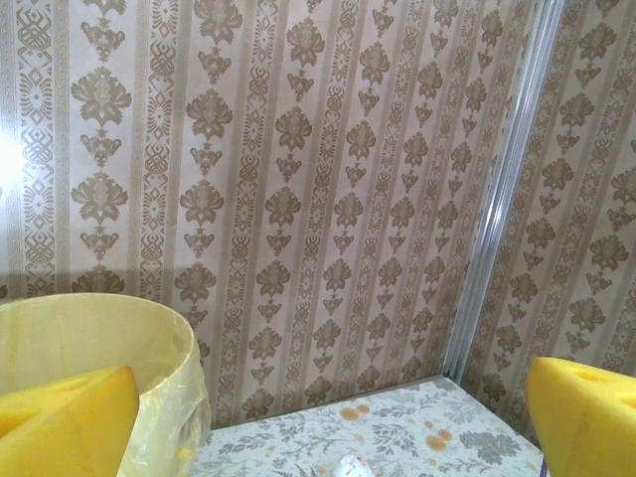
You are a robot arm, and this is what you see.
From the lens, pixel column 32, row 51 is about 46 cm away.
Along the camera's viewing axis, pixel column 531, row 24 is 86 cm out.
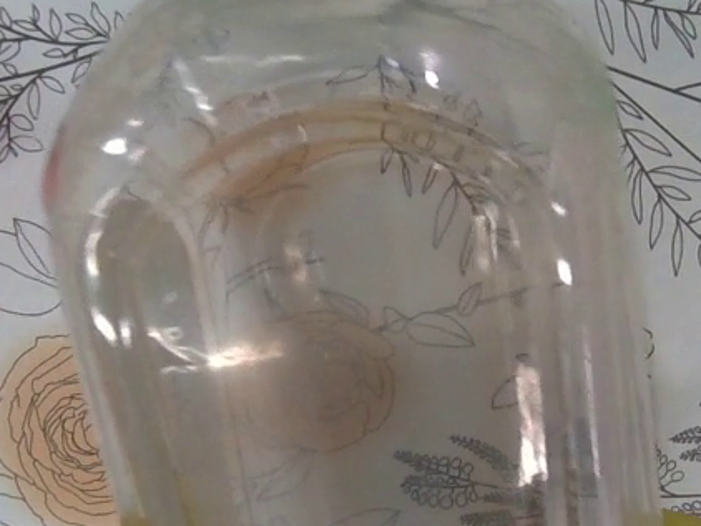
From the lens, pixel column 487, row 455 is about 11 cm away.
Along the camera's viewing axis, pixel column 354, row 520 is 12 cm out.
